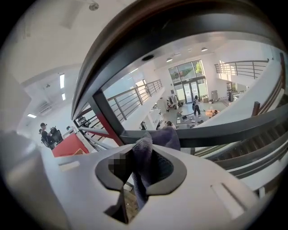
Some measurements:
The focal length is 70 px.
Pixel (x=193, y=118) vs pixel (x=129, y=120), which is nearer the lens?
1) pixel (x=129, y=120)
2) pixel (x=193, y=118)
1
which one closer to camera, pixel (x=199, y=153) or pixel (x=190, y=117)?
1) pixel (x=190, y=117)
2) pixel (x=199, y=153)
2
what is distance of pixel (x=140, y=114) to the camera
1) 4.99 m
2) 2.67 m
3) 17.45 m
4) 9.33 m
2
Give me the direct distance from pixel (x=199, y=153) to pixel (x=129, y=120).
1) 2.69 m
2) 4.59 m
1
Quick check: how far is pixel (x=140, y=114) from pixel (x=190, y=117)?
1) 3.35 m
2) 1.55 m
1
